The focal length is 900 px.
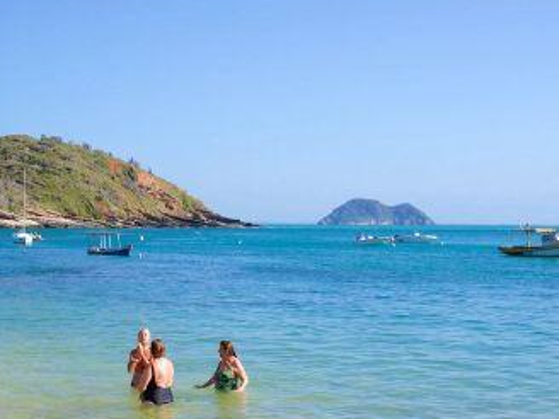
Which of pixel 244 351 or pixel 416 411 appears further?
pixel 244 351

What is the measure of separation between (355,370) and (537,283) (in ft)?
122

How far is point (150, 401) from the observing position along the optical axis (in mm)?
15190

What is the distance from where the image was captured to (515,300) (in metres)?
40.8

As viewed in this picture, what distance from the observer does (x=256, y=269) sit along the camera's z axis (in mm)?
68775

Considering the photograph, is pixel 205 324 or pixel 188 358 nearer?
pixel 188 358

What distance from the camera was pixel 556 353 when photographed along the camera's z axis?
22.6 meters

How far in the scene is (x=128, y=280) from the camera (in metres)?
53.5

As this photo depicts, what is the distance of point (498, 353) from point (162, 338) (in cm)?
942

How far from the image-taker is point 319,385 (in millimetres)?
17402

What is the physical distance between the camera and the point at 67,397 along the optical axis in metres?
16.0

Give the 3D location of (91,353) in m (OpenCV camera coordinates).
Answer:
(-4.61, 3.53, 21.69)

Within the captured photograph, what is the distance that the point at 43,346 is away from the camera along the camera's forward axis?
22.9m

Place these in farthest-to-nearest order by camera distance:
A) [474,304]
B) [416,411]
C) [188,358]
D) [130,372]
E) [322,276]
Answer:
[322,276] > [474,304] > [188,358] > [130,372] > [416,411]

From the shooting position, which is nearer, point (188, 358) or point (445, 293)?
point (188, 358)

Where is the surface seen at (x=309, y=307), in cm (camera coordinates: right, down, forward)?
(121, 402, 3646)

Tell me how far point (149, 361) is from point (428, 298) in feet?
90.3

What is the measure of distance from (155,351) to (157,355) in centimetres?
8

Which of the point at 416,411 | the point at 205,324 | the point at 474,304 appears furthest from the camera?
the point at 474,304

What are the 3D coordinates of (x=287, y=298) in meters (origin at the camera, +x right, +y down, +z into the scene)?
(0.35, 4.13, 41.00)

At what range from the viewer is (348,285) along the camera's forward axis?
5165 centimetres

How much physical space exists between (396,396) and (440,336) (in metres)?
10.00

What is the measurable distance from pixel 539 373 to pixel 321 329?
9.81 m
